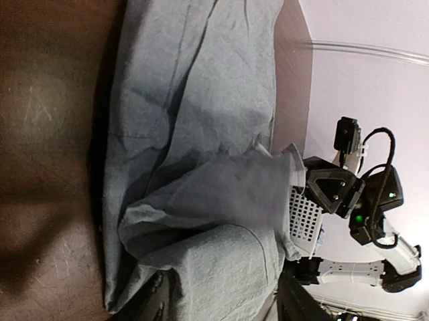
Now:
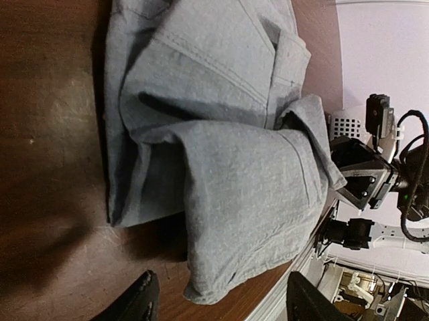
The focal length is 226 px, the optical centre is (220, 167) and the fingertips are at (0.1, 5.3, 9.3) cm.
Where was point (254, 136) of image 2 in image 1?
[229, 245]
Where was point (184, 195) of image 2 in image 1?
[173, 299]
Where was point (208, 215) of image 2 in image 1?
[190, 308]
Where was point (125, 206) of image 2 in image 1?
[120, 300]
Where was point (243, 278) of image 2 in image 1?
out of view
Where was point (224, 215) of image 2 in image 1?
[201, 304]
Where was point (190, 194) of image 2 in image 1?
[180, 302]
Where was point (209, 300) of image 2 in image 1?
out of view
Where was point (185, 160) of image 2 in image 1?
[177, 282]
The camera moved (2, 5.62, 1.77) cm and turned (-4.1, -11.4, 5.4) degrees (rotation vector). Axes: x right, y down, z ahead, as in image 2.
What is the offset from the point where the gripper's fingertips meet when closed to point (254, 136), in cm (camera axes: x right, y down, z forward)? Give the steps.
Match in image 1: (229, 245)
Lens distortion: small
Corrected for the turn = (229, 245) rotated by (4.1, 11.4, -5.4) degrees = (281, 226)
Parallax in y = 226 - 136 = 90 px
Pixels from centre = 226 - 167 = 59 px
Depth = (focal length · move down - pixels from centre · move ahead) / parallax = (226 · 5.62 - 59 · 1.77) / 90 = (1270.12 - 104.43) / 90 = 1165.69 / 90 = 13.0 cm
Right of the camera = (x - centre x) · depth / focal length = (254 - 220) · 13.0 / 226 = 2.0 cm
Down from the camera = (y - centre y) · depth / focal length = (136 - 167) · 13.0 / 226 = -1.8 cm
From the fingertips = (right, down, depth) - fingertips = (2.0, -1.8, 13.0) - (0.1, 5.3, 9.3) = (1.9, -7.1, 3.7) cm
If I closed now, would that point be between the fingertips? no
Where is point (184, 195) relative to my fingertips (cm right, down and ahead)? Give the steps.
Match in image 1: (173, 299)
Lens distortion: too large to triangulate
Depth ≈ 10.5 cm
Right of the camera = (x - centre x) · depth / focal length = (184 - 220) · 10.5 / 226 = -1.7 cm
Down from the camera = (y - centre y) · depth / focal length = (195 - 167) · 10.5 / 226 = 1.3 cm
From the fingertips = (right, down, depth) - fingertips = (-1.7, 1.3, 10.5) - (0.1, 5.3, 9.3) = (-1.8, -4.0, 1.2) cm
If I closed now, would that point be between the fingertips? no
